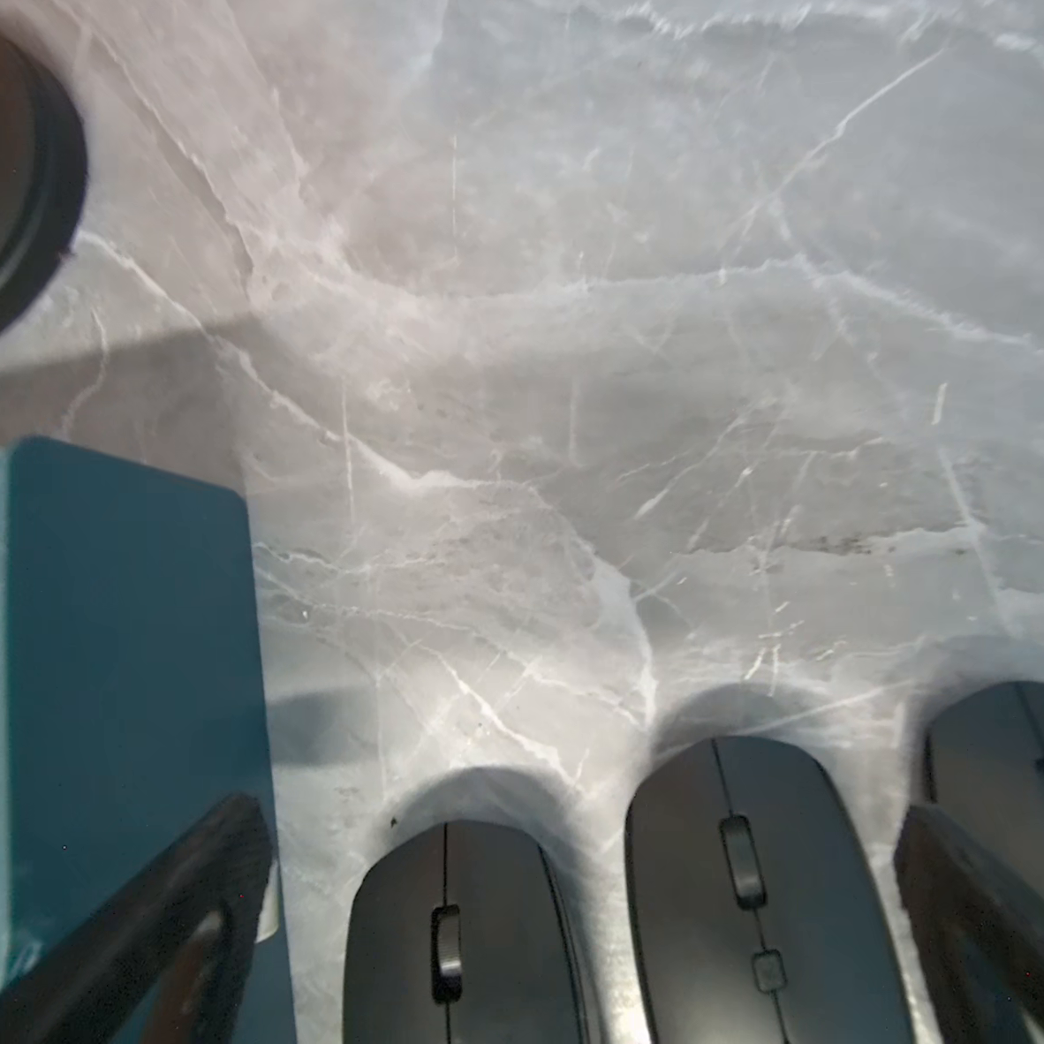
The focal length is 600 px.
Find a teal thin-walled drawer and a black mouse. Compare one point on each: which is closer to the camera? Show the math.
Teal thin-walled drawer: at (23, 718), depth ~ 10.8 cm
Black mouse: at (753, 902), depth ~ 13.4 cm
Depths: 10.8 < 13.4
Answer: teal thin-walled drawer
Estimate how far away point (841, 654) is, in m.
0.163
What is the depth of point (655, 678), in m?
0.165
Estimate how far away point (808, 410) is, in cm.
17.2
